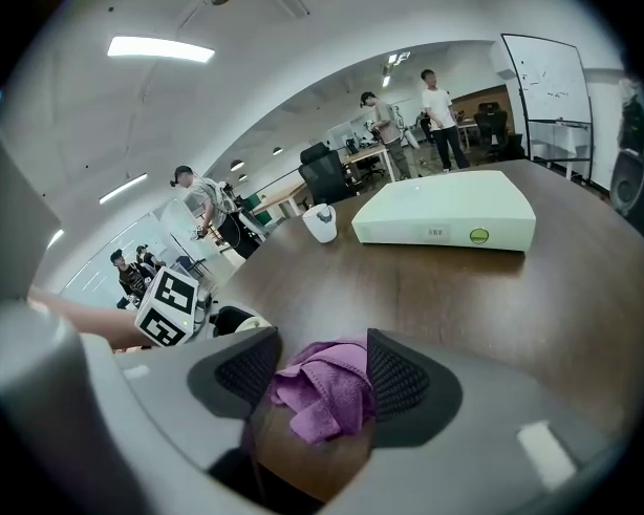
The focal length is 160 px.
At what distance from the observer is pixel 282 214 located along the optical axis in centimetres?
334.1

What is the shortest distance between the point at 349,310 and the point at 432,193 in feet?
0.922

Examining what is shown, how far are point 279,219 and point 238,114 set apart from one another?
2298mm

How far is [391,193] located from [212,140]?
13.408 feet

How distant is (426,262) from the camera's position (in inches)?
9.16

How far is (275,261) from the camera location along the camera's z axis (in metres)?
0.503

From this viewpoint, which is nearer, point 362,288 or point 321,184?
point 362,288

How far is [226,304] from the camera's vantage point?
24.7cm

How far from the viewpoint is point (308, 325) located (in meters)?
0.249

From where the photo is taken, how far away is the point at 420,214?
0.235m

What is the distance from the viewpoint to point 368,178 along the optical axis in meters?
3.630

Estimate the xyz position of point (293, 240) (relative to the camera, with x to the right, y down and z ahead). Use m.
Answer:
(-0.107, -0.062, 0.576)

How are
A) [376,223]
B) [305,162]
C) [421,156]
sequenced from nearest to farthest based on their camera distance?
[376,223]
[305,162]
[421,156]

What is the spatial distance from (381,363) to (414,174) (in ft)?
11.644

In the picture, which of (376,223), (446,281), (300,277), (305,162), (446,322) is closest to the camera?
(446,322)

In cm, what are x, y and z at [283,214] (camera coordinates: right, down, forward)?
(-84.1, -94.2, 334.0)

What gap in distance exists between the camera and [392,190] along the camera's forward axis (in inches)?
14.65

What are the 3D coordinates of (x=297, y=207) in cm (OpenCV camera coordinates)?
(-34.7, -70.7, 214.0)

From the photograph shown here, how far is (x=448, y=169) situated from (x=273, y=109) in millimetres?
3274

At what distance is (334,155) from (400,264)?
178.8 cm

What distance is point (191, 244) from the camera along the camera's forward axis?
4.295m

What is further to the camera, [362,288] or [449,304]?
[362,288]

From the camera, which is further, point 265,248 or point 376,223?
point 265,248
